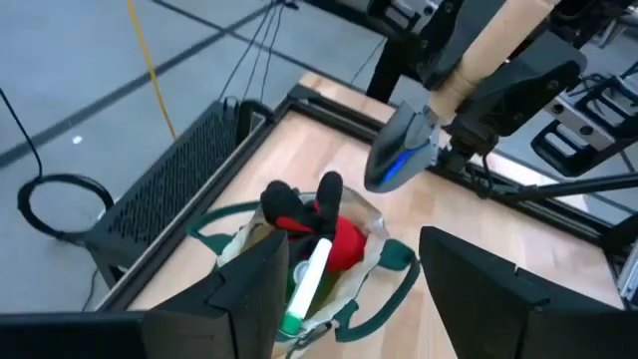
Hey, which is nearer the camera, the point at (x=108, y=70) or the trowel near (x=405, y=150)? Answer: The trowel near (x=405, y=150), it seems.
Out of the point at (x=62, y=260) and the point at (x=610, y=344), which is closer in? Answer: The point at (x=610, y=344) is in front.
Checking: how far is the point at (x=355, y=19) from my camera right now? Answer: Around 34.4in.
Work out how far the point at (x=452, y=101) is from the camera's viewpoint. Answer: Looks like 6.5in.
Estimate depth: the point at (x=493, y=75). Answer: It's roughly 6.2in from the lens.
